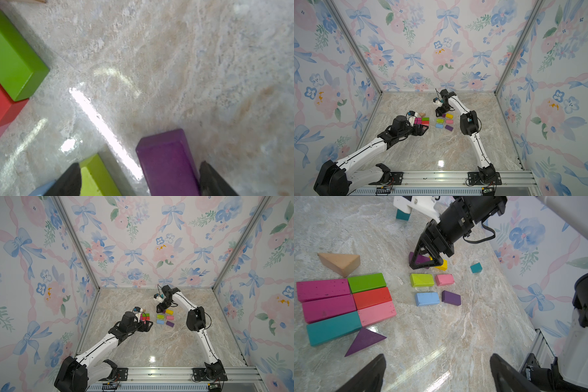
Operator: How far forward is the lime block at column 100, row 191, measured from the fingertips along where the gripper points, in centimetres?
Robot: 0.5 cm.
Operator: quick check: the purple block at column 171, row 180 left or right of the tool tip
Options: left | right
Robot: right
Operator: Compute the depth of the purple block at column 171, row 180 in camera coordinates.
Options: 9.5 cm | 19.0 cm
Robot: 9.5 cm
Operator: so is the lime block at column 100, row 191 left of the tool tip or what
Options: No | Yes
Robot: Yes
